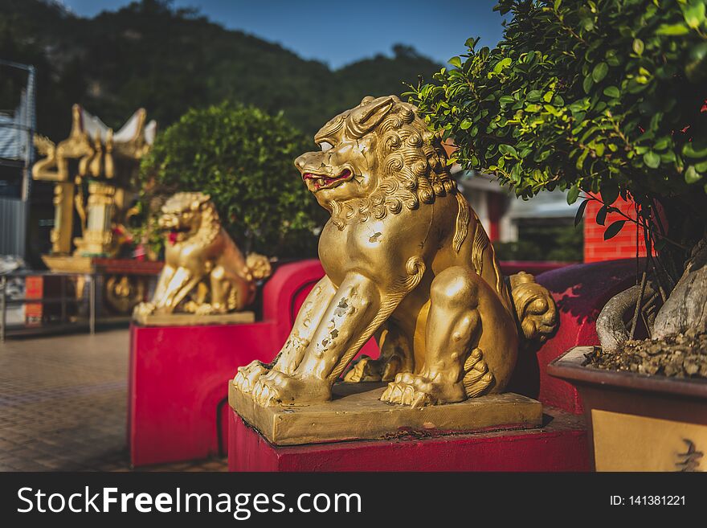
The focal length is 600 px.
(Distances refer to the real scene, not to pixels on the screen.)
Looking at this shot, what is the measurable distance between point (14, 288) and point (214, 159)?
12.4 metres

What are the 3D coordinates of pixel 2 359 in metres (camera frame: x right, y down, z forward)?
(-4.62, 1.26, 7.89)

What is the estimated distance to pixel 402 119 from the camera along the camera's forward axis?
79.8 inches

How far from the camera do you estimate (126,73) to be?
124ft

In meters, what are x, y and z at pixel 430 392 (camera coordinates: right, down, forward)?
(0.24, 0.40, 1.88)

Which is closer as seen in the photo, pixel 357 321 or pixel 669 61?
pixel 669 61

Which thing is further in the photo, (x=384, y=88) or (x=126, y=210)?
(x=384, y=88)

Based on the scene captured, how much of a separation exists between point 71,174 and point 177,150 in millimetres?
9476

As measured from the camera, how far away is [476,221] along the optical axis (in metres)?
2.12

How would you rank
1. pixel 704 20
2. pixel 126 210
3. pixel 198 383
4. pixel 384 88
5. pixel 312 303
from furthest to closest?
pixel 384 88
pixel 126 210
pixel 198 383
pixel 312 303
pixel 704 20

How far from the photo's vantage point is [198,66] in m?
38.6

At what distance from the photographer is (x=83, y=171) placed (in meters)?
13.2

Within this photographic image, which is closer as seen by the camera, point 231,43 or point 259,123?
point 259,123

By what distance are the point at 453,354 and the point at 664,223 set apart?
1147 millimetres

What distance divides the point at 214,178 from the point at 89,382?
2787 mm

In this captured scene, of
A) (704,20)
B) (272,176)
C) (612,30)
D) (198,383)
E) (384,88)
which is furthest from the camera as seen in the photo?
(384,88)

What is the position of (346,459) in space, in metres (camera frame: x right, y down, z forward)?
(-0.02, 0.56, 1.72)

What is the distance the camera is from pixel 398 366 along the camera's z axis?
229cm

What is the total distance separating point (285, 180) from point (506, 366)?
13.5ft

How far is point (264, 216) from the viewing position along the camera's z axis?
577 centimetres

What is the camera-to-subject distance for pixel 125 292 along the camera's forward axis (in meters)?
13.4

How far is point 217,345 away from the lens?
398 centimetres

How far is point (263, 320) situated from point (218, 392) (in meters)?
0.59
